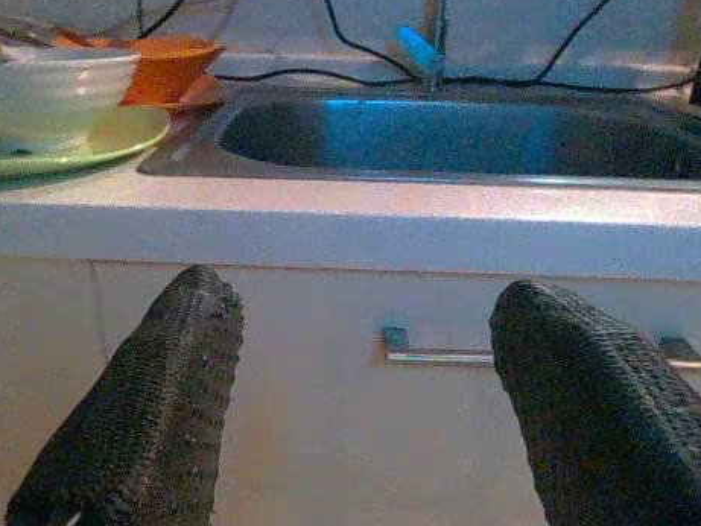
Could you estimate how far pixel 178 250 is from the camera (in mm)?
369

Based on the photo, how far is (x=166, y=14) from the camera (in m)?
0.79

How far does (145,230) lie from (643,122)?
574mm

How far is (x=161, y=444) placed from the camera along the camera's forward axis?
0.06m

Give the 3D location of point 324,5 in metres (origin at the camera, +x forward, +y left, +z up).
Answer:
(0.802, 0.035, 0.338)

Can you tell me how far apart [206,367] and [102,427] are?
0.062 ft

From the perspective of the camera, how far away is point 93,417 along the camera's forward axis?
6.5 centimetres

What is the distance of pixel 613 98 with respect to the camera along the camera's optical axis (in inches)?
31.54

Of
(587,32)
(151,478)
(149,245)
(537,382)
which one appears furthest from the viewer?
(587,32)

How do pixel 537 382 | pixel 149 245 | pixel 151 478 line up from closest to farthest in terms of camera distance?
1. pixel 151 478
2. pixel 537 382
3. pixel 149 245

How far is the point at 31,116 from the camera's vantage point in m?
0.41

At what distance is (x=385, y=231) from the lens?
36.5 cm

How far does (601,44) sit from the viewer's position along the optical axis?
0.84m

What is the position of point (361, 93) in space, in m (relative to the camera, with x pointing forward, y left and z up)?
(0.777, -0.012, 0.214)

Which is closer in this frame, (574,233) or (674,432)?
(674,432)

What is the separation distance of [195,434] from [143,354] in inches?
0.45

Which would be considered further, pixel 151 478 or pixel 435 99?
pixel 435 99

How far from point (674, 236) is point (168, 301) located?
357 millimetres

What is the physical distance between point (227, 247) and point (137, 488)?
0.32 metres

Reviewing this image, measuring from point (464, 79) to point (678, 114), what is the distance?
0.27 meters

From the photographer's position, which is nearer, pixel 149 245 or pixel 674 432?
pixel 674 432

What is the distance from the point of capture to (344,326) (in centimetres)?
39.9

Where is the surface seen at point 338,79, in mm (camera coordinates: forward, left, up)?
(837, 18, 250)
